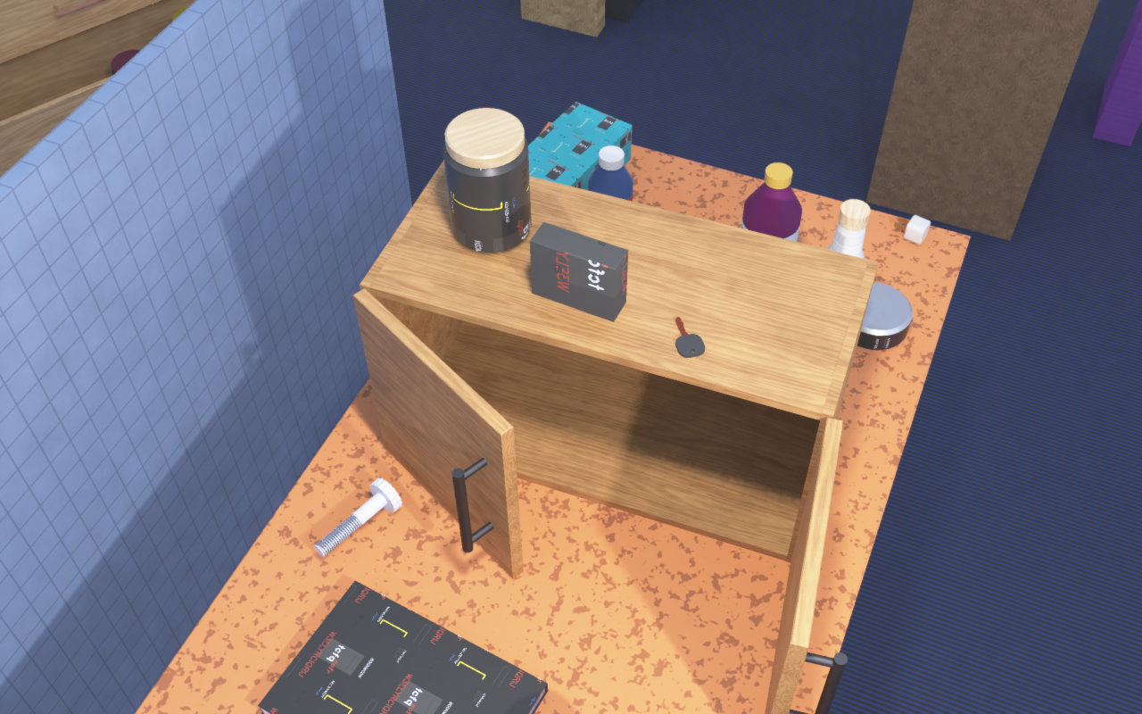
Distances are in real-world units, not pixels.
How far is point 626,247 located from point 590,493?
0.889 feet

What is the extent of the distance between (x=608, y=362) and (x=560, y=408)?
0.282 feet

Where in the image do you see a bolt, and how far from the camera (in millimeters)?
[361,515], 1254 millimeters

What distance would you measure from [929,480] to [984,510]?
11.9cm

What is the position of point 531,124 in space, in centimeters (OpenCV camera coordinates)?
(-10.3, -60.3, 315.8)

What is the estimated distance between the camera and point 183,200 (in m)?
1.399

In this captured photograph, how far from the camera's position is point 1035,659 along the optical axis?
2173 millimetres

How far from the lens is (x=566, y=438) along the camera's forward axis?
4.383 feet

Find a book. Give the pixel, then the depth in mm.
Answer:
(396,668), 1151 mm

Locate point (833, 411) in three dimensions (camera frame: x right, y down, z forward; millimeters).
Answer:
(229, 48, 1059)

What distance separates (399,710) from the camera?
44.23 inches

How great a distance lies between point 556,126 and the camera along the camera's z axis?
1.608 m

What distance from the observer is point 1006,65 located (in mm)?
2546

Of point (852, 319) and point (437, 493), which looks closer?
point (852, 319)

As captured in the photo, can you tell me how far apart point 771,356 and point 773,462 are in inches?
9.61

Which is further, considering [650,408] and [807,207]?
[807,207]

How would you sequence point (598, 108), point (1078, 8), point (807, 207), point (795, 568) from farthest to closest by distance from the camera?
point (598, 108) > point (1078, 8) > point (807, 207) > point (795, 568)

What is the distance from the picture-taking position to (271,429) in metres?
1.764

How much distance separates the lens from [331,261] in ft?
5.834
